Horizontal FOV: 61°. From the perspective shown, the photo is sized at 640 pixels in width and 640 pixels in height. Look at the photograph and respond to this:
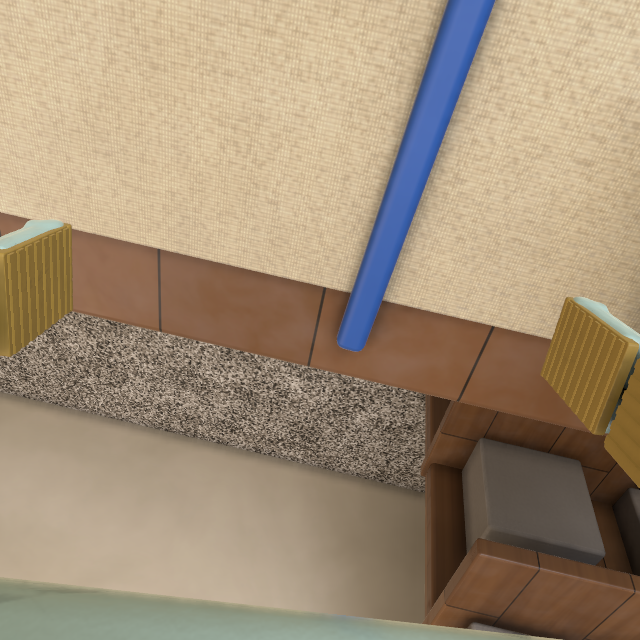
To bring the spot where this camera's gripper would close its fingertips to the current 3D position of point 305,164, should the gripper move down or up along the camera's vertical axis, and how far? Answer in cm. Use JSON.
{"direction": "up", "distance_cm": 10.1}

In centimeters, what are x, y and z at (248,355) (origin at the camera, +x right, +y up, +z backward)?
(-19.9, -9.9, -151.5)

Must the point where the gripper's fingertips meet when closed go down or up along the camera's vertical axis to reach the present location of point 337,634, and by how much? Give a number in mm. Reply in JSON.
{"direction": "down", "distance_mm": 24}

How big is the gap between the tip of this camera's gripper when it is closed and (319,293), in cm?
24.9

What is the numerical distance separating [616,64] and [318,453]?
5.008 ft

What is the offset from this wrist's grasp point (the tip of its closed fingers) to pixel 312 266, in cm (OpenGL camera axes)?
(-0.5, 3.5, -22.6)

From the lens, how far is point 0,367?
1.711 m

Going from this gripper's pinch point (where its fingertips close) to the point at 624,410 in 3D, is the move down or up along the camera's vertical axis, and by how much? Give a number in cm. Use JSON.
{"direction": "down", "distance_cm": 3.3}

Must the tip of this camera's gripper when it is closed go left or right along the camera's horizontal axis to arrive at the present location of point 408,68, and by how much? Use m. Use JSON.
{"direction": "right", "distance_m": 0.054}

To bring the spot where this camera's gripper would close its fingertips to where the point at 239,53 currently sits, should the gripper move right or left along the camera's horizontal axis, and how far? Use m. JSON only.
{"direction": "left", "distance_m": 0.050}

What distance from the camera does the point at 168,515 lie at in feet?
5.076

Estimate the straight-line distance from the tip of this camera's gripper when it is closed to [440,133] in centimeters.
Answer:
19.3

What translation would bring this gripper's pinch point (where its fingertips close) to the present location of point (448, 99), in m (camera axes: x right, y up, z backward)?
(0.077, 0.125, -0.126)

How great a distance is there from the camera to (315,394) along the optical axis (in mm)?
1565

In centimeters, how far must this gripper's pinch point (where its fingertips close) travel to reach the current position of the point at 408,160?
18.8

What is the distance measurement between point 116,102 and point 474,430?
99.3 cm

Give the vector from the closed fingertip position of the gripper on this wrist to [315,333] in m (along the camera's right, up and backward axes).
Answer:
(-0.003, -0.018, -0.275)

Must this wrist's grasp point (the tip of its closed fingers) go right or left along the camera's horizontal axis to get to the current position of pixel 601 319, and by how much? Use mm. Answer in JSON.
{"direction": "right", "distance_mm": 92}

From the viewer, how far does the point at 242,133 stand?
1.218ft

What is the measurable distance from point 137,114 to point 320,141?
0.419 ft
